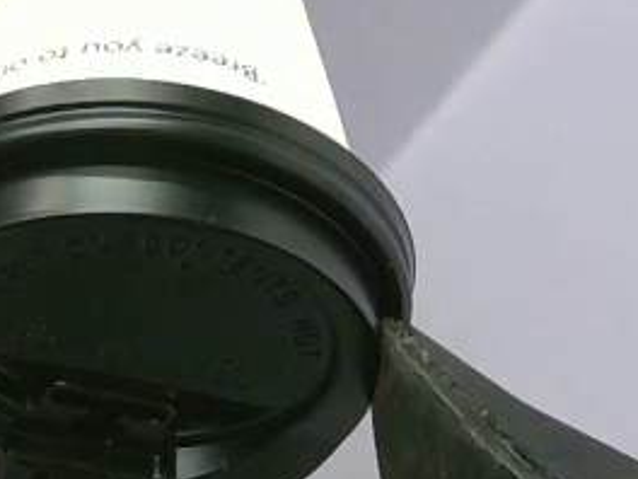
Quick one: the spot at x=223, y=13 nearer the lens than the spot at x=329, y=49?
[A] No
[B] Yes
[B]
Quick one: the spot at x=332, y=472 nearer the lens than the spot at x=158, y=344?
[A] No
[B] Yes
[A]
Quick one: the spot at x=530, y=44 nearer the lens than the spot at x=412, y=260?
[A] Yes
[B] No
[B]
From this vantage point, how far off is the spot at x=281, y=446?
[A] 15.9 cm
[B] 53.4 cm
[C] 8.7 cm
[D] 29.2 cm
[A]
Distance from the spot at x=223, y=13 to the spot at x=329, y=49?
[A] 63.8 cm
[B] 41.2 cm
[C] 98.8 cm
[A]
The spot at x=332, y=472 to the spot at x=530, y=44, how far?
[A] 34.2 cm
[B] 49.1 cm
[A]
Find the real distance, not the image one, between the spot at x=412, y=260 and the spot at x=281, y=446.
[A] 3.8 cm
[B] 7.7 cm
[A]
